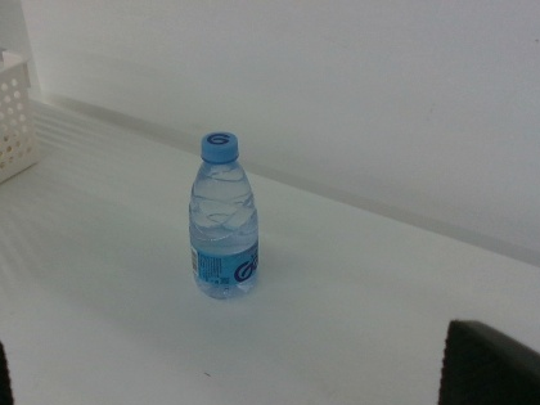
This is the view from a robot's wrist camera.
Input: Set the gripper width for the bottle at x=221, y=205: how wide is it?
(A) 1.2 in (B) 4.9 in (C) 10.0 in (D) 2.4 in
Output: D
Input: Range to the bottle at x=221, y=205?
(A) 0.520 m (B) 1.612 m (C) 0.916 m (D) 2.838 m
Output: A
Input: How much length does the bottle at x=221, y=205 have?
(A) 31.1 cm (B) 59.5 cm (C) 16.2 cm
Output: C
